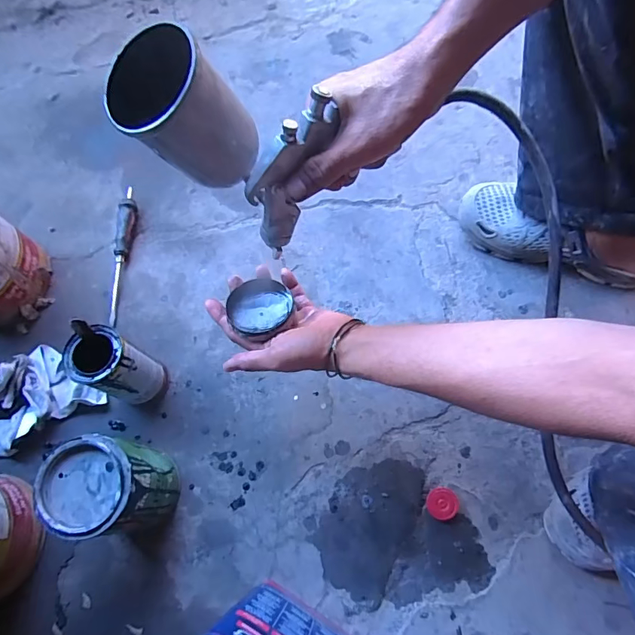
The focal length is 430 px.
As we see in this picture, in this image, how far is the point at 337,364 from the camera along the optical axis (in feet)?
1.386

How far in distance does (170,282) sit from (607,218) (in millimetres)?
600

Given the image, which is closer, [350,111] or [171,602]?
[350,111]

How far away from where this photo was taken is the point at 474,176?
70.7cm

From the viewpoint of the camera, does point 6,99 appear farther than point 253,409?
Yes

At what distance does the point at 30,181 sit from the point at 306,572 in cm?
80.5

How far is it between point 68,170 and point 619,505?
94.1 centimetres

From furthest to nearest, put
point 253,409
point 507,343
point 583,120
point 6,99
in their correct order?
1. point 6,99
2. point 253,409
3. point 583,120
4. point 507,343

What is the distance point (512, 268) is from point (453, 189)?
15.9 cm

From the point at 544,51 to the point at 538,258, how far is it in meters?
0.263

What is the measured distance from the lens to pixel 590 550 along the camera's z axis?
45.9 centimetres

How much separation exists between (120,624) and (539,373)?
56.8 cm

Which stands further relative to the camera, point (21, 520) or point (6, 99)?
point (6, 99)

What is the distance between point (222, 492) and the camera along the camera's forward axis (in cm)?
55.2

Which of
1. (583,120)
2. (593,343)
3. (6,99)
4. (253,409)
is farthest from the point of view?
(6,99)

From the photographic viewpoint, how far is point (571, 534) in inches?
18.52

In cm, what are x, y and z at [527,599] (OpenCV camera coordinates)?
(25.3, 34.0, 48.1)

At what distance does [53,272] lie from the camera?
2.358 feet

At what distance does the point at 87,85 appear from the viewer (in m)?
0.898

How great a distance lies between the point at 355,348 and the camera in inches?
16.20

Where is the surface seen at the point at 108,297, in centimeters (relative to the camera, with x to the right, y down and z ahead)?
(-32.4, -2.6, 68.3)

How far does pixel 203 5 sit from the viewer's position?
975mm

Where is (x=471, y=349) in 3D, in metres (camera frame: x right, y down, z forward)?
(0.124, 0.028, 0.346)
